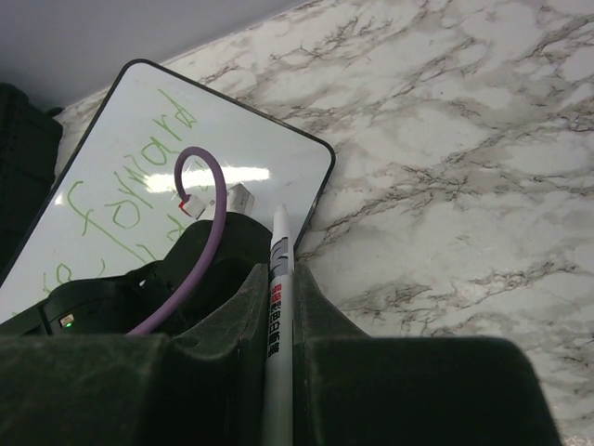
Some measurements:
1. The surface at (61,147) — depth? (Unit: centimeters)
75.1 cm
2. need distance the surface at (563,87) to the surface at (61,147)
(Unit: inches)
34.2 in
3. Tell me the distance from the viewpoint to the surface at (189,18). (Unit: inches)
24.8 in
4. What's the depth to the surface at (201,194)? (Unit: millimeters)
451 mm
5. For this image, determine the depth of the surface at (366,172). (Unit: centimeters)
48.1 cm
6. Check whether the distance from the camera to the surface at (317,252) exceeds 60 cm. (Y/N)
N
